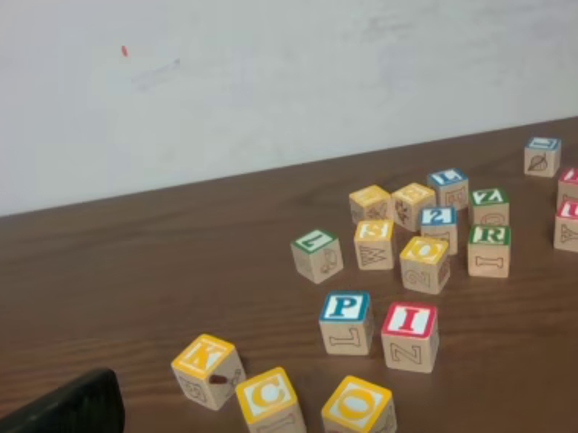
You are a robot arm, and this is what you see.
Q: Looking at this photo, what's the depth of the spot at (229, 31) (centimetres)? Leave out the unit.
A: 56.2
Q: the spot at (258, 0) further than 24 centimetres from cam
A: yes
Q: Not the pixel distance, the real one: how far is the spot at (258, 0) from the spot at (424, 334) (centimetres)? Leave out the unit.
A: 41.2
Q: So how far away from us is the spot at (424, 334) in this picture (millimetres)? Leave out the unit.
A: 290
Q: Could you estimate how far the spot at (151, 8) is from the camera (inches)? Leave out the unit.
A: 21.8
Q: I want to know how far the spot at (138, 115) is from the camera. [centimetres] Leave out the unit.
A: 61.2
